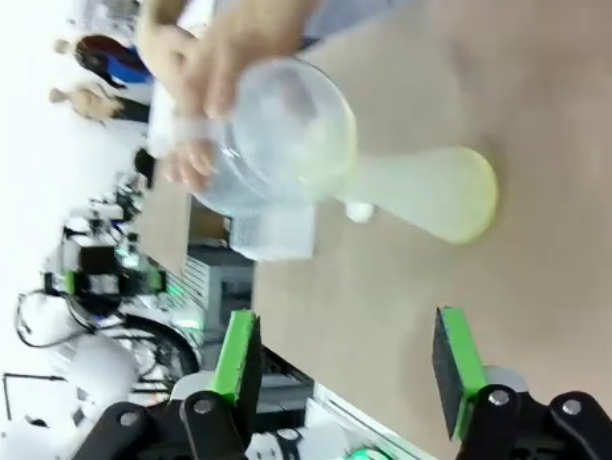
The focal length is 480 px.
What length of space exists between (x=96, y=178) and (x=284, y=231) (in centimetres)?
347.6

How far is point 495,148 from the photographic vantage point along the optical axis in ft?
1.593

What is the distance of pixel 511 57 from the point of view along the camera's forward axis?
466 millimetres

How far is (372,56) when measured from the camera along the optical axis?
2.316 ft

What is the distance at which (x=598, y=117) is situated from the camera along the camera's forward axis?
37.3cm

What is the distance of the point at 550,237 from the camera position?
1.369ft

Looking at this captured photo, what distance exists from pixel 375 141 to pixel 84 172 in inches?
142.87

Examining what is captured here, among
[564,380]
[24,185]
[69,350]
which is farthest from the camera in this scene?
[24,185]

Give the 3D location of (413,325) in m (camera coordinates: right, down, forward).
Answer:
(0.132, 0.118, 0.582)

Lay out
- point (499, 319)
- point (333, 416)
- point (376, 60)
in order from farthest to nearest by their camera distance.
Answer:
point (333, 416) → point (376, 60) → point (499, 319)

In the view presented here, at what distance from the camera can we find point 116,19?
3745mm

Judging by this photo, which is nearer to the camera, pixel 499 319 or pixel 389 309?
pixel 499 319

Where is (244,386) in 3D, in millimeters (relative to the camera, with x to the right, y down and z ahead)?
(-16, 40, 119)

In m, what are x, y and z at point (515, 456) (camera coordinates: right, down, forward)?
(0.047, 0.052, 0.095)

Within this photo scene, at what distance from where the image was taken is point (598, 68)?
371mm

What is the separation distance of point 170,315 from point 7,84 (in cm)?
279.7

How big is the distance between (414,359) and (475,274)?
0.144 metres

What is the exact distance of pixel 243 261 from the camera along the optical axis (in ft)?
6.861

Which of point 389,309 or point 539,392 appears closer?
point 539,392

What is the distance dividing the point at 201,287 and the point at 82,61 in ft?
8.402

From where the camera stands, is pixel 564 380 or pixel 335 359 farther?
pixel 335 359

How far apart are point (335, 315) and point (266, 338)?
279 mm

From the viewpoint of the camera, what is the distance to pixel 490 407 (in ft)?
0.320
